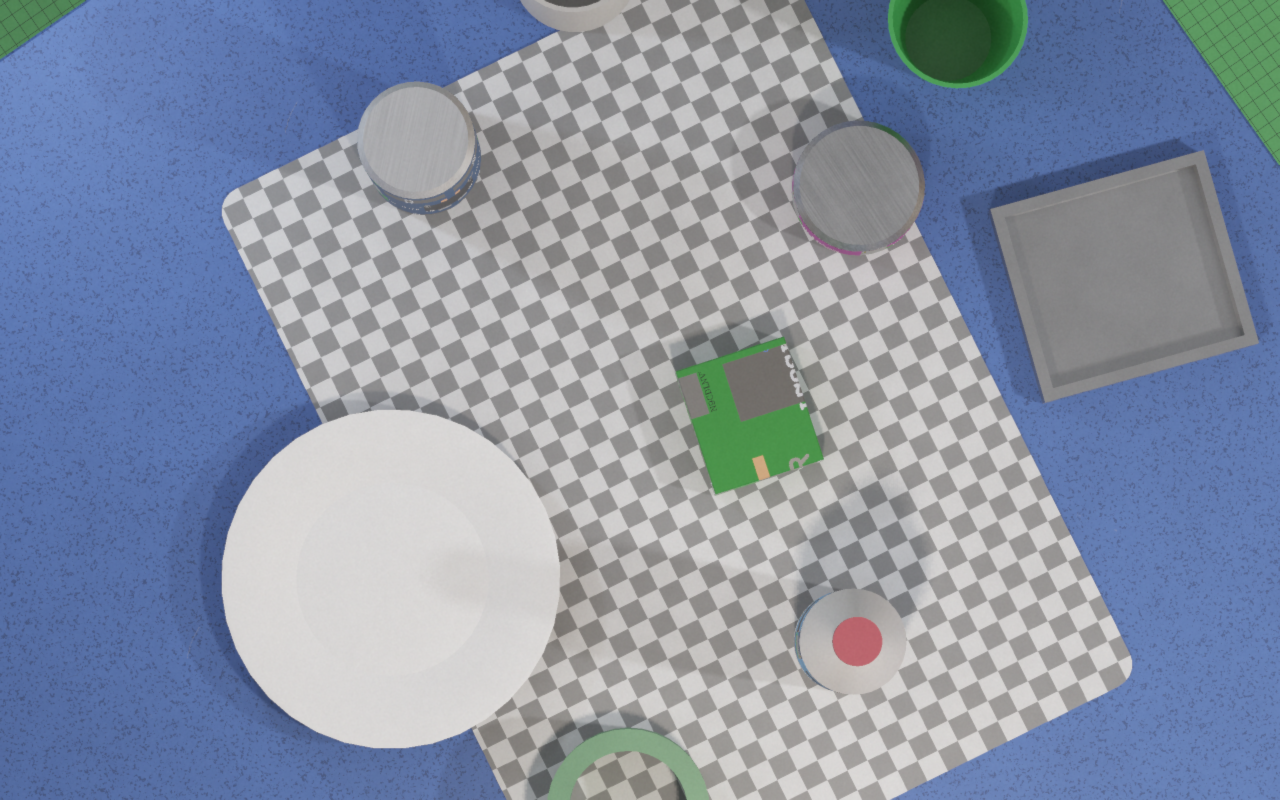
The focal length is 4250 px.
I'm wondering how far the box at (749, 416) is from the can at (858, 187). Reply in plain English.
The straight-line distance between the can at (858, 187) and the box at (749, 416) is 0.16 meters.
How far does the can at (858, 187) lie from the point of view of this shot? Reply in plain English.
The camera is separated from the can at (858, 187) by 2.74 meters.
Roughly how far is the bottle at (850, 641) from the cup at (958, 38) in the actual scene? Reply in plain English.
Going straight from the bottle at (850, 641) to the cup at (958, 38) covers 0.44 meters.
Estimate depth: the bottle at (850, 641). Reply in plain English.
Measured from the camera, the bottle at (850, 641) is 2.58 meters away.
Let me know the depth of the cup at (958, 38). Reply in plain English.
Seen from the camera, the cup at (958, 38) lies at a depth of 2.77 meters.
